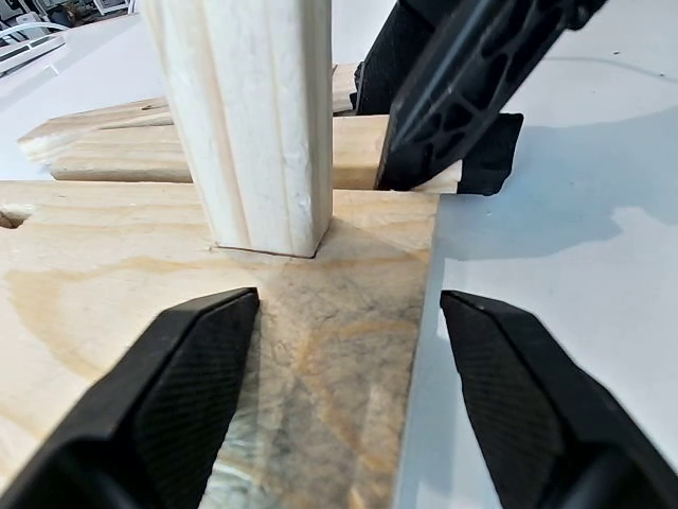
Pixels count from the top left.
Query: delta depth the spot at pixel (254, 334) vs the spot at pixel (158, 408) in cm?
Result: 3.8 centimetres
Query: Depth reading at the spot at pixel (68, 367) in cm?
Result: 9.3 centimetres
Query: Between the standing leg at pixel (249, 116) and the spot at pixel (68, 367), how far is it in cm?
Result: 8.9 centimetres
Query: Give me the range from the camera to the standing leg at pixel (249, 116). [cm]
Result: 8.2 centimetres
Query: distance camera the spot at pixel (296, 362)
[cm]
Result: 8.7 centimetres
Query: How far does the camera sit from the spot at pixel (285, 162) in cm?
Result: 8.8 centimetres
